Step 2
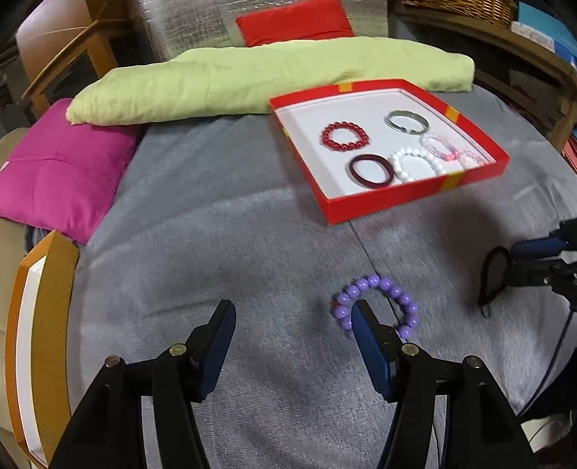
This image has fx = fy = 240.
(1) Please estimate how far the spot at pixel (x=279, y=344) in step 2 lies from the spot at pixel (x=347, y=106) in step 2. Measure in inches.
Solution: 13.9 in
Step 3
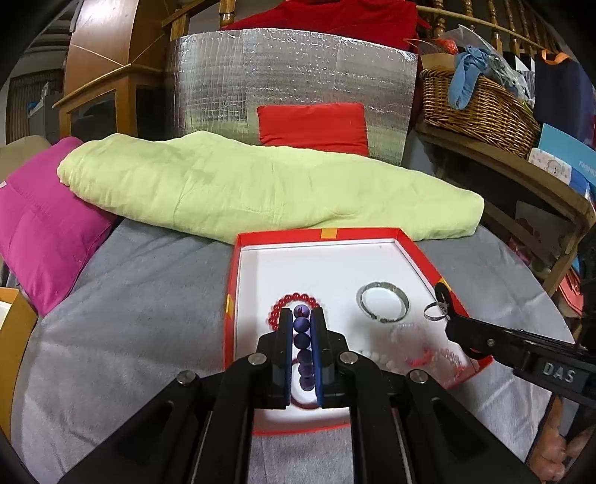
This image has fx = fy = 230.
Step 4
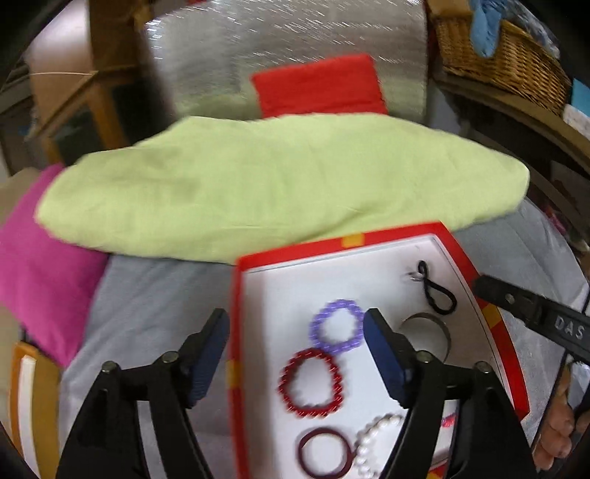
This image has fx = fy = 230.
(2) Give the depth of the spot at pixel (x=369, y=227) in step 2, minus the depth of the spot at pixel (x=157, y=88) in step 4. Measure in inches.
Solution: -13.6 in
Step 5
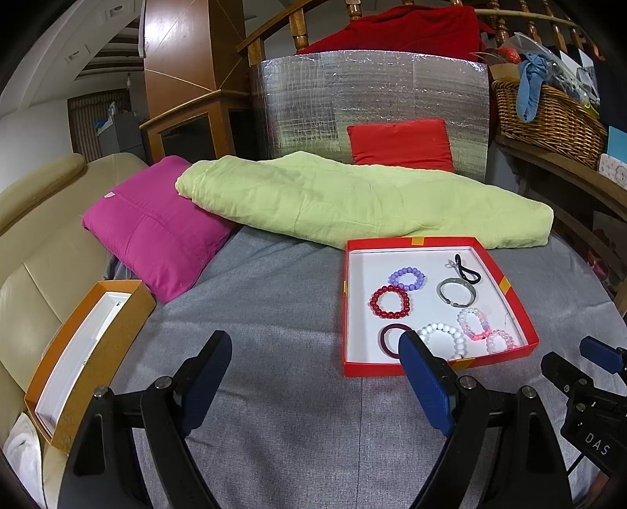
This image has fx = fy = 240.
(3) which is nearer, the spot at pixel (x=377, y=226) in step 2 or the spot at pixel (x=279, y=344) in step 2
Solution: The spot at pixel (x=279, y=344) in step 2
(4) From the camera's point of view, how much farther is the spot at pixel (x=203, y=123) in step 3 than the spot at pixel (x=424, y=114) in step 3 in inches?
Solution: 4.5 in
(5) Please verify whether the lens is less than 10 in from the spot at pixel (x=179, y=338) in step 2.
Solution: Yep
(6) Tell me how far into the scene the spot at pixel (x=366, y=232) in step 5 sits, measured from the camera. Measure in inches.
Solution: 17.5 in
